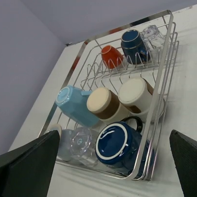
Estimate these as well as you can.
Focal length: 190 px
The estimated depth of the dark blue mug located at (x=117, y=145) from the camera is 326 millimeters.
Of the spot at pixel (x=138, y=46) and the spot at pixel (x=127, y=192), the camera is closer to the spot at pixel (x=127, y=192).
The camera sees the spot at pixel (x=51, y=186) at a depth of 114 millimeters.
